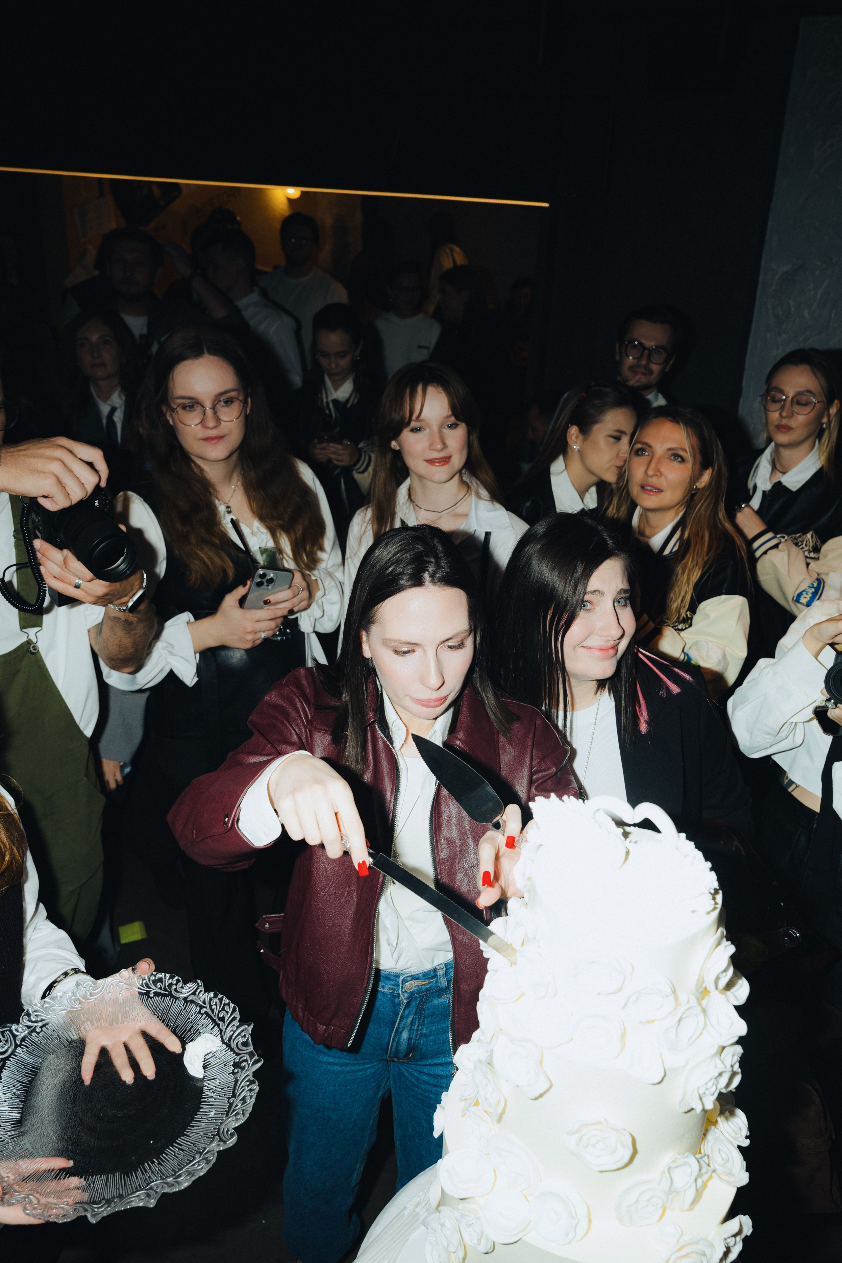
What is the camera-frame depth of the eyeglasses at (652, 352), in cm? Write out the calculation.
Edge pixels: (623, 346), (668, 357)
True size across the line of sight ≈ 13.7 cm
Size in pixels = √((668 - 623)² + (357 - 346)²) = 46 px
Focal length ≈ 1050 px
Distance = focal length · true size / size in pixels = 1050 · 13.7 / 46 = 312.7 cm
